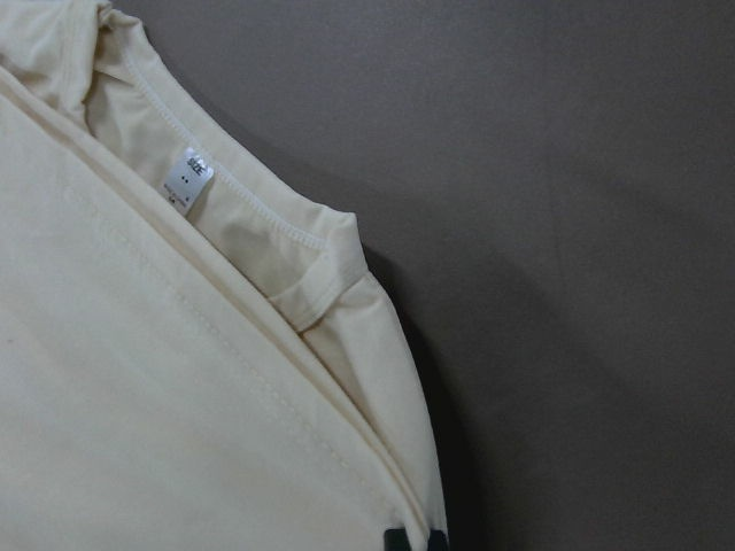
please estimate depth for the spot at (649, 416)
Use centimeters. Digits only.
17.6
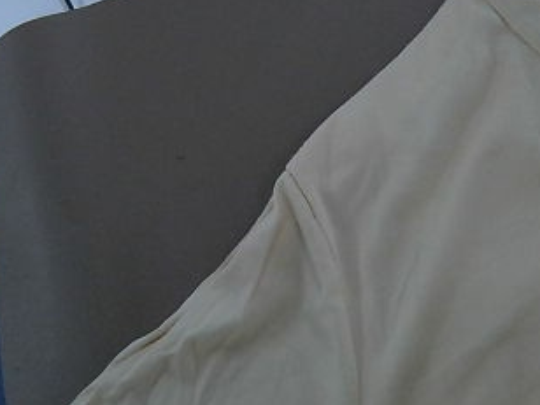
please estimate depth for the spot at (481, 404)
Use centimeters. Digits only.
30.7
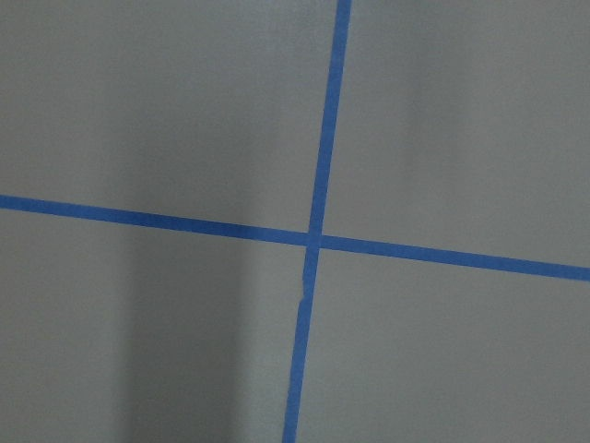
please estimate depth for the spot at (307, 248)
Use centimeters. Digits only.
31.4
